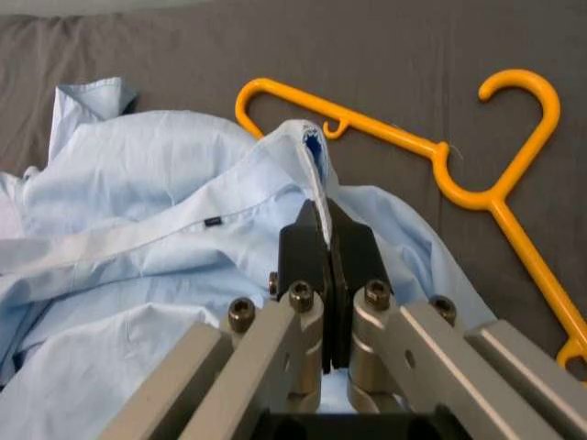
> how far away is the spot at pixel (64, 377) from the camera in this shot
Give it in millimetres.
203 millimetres
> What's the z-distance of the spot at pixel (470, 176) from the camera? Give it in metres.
0.239 metres
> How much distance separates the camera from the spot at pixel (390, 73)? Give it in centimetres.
29.9 centimetres
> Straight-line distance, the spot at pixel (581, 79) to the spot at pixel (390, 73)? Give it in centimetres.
15.5 centimetres
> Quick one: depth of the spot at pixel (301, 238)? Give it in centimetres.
11.4 centimetres
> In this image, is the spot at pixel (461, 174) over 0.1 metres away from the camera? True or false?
True
